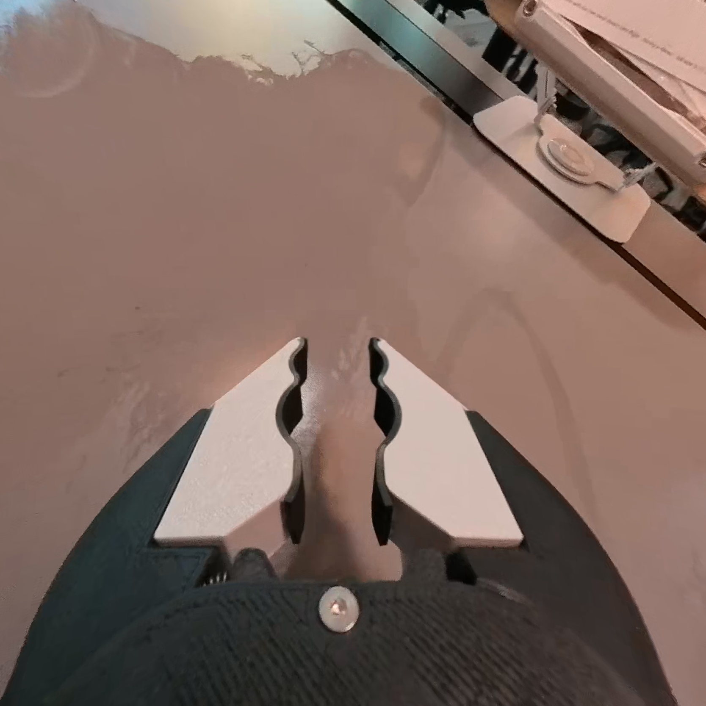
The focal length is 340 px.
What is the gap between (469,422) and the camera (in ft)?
0.296

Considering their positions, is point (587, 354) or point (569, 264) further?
point (569, 264)

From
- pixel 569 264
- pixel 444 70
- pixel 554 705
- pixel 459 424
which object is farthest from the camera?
pixel 444 70

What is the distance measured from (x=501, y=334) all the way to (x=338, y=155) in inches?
8.36

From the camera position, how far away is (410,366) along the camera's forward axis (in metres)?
0.114

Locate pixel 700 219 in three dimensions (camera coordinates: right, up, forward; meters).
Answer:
(2.019, 0.764, 2.147)

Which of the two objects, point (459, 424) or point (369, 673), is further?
point (459, 424)

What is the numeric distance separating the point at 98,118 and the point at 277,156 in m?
0.128

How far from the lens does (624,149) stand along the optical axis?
223.8 centimetres

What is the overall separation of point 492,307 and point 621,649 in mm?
263

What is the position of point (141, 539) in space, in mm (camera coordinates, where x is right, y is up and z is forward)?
(-39, -34, 58)

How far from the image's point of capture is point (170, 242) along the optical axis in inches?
8.62

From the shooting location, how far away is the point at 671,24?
11.34 inches

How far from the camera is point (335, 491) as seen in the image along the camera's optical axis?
17.9cm

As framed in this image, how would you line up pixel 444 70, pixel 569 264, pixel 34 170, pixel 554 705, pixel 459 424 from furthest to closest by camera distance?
pixel 444 70 > pixel 569 264 > pixel 34 170 > pixel 459 424 > pixel 554 705

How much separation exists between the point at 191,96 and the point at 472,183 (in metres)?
0.270

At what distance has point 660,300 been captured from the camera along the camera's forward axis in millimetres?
376

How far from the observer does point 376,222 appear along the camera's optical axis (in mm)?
292

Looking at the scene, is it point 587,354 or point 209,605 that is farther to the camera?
point 587,354

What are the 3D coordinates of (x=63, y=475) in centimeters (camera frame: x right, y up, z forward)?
(-13.0, -5.5, 14.4)

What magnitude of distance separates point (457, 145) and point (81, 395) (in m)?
0.419

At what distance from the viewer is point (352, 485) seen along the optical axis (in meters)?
0.183

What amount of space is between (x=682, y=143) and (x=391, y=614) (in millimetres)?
400
